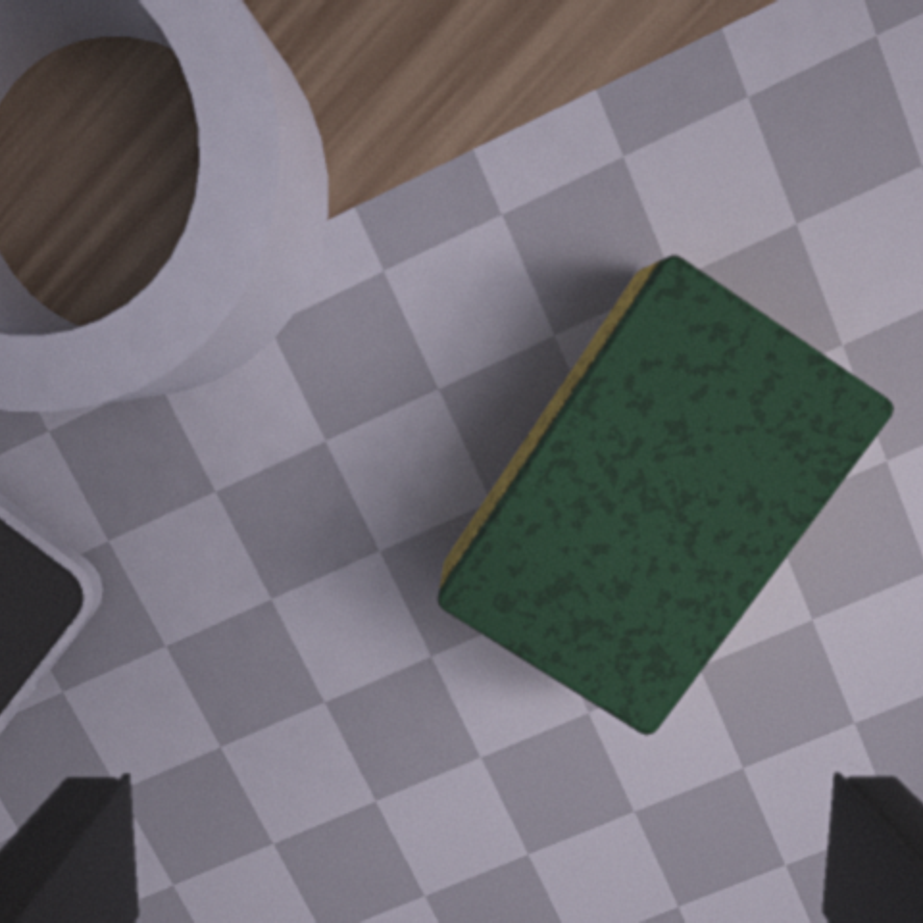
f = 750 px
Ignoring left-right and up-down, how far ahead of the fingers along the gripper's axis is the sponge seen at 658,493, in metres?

0.071 m

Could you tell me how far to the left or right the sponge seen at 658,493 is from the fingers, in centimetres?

4.3 cm to the right

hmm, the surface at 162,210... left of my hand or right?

Left

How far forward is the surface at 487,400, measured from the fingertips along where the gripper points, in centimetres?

10.4 cm

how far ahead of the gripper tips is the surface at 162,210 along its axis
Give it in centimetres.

10.6 cm

